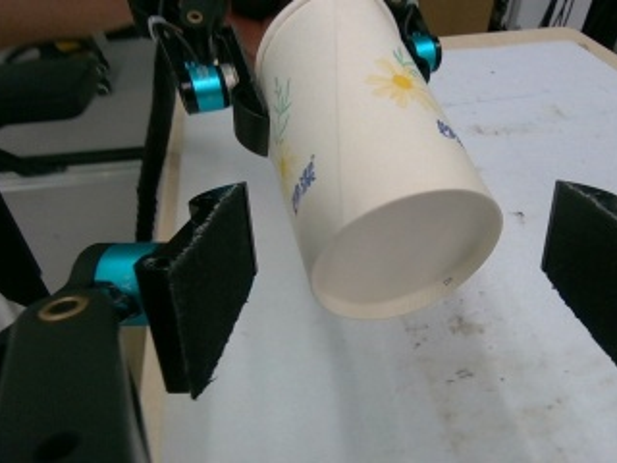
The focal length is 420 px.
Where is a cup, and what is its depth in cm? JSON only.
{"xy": [392, 209], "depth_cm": 9.2}
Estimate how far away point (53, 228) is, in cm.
118.4
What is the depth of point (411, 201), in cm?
9.3
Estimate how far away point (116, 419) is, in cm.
4.6
